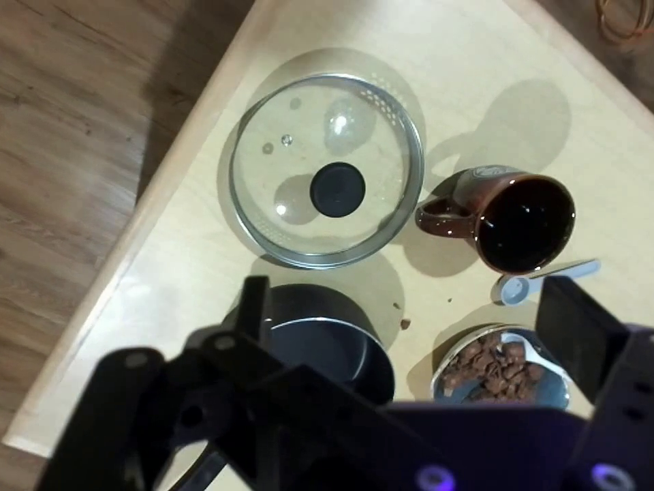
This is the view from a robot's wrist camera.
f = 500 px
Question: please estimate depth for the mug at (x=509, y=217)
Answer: 53.7 cm

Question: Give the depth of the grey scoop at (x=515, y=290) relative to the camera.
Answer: 64.7 cm

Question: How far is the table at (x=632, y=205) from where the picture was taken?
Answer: 64.8 cm

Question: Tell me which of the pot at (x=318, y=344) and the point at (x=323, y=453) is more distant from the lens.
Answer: The pot at (x=318, y=344)

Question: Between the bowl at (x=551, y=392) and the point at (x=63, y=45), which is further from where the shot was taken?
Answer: The point at (x=63, y=45)

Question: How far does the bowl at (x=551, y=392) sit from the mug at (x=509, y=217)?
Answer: 30.6 cm

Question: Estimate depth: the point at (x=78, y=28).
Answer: 116.1 cm

